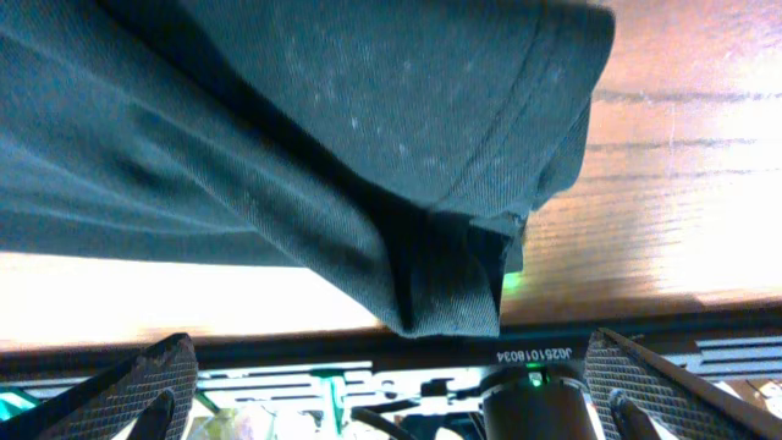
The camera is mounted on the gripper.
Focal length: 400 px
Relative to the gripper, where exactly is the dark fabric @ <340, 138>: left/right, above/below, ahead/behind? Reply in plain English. About 1.5 cm left, 4.3 cm up and 4.9 cm forward.
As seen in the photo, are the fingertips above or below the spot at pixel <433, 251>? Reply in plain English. In the photo, the fingertips are below the spot at pixel <433, 251>.
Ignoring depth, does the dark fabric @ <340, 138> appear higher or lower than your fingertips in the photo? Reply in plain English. In the photo, the dark fabric @ <340, 138> appears higher than the fingertips.
